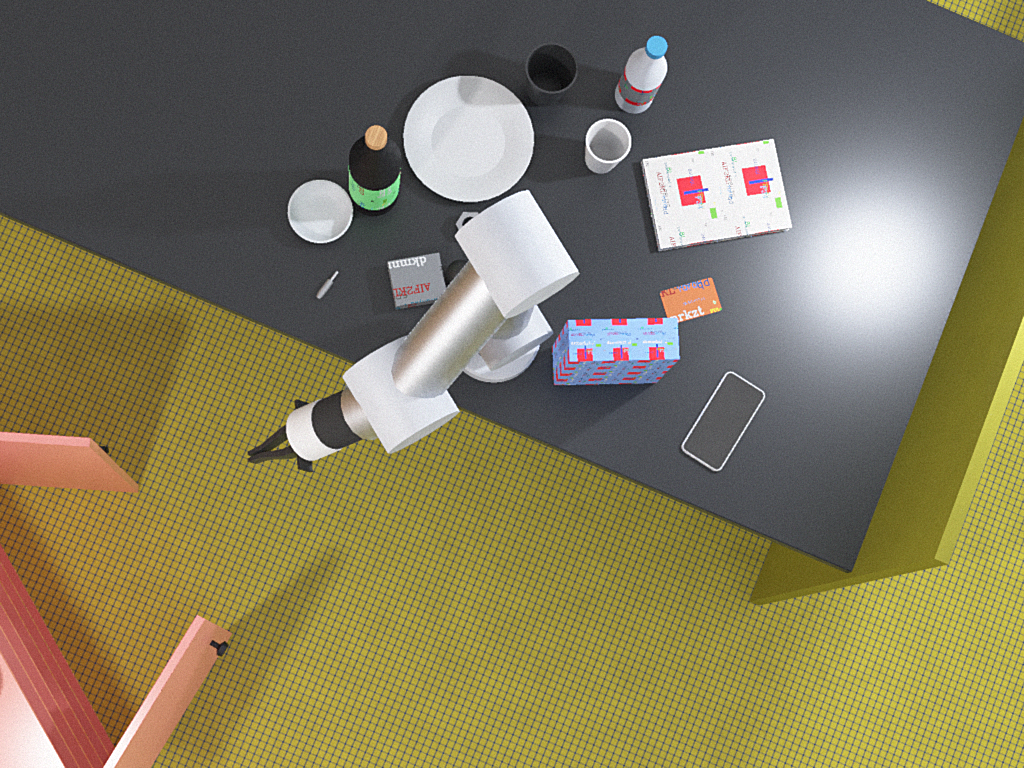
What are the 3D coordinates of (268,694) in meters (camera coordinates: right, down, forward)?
(-0.451, 0.575, 3.514)

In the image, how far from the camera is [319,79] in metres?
2.945

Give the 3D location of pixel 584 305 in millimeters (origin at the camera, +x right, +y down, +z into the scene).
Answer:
(112, -121, 2923)

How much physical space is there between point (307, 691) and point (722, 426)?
41.87 inches

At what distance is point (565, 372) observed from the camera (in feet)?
9.134

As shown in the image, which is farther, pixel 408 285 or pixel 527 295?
pixel 408 285

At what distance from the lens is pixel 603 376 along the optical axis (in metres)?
2.832

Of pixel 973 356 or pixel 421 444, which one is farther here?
pixel 421 444

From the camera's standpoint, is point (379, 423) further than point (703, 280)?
No

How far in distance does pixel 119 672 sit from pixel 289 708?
31.9 centimetres

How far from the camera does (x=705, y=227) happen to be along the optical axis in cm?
293.9

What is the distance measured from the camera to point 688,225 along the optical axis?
2.937 meters

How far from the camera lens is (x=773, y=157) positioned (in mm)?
2967

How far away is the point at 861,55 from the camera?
3.026 m

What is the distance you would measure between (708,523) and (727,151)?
92.3 cm

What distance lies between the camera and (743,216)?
2947 mm

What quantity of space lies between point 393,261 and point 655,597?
1.037 metres
